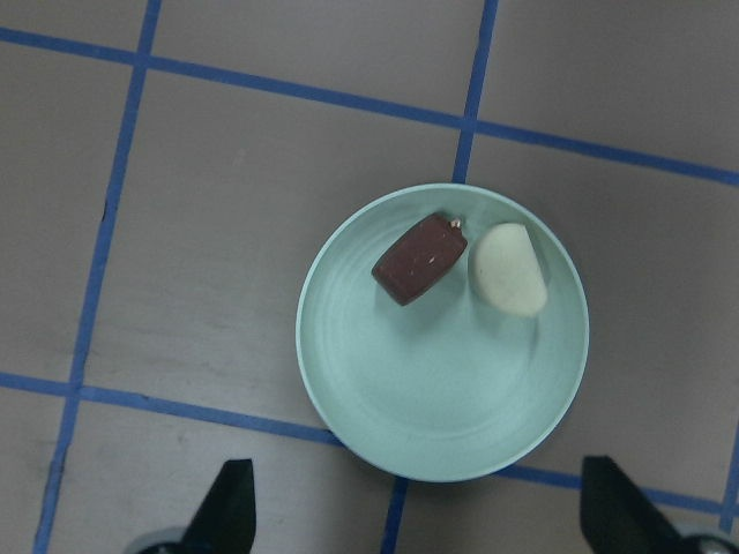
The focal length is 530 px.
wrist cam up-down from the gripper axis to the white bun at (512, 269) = 4 cm up
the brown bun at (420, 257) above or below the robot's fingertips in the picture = above
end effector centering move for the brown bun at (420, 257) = 2 cm right, then 5 cm up
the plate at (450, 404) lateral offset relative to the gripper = 4 cm right
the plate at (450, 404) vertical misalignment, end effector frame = 6 cm down
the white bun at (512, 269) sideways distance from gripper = 8 cm right
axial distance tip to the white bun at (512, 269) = 19 cm
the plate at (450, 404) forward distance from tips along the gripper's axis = 22 cm
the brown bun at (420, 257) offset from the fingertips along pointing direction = 19 cm
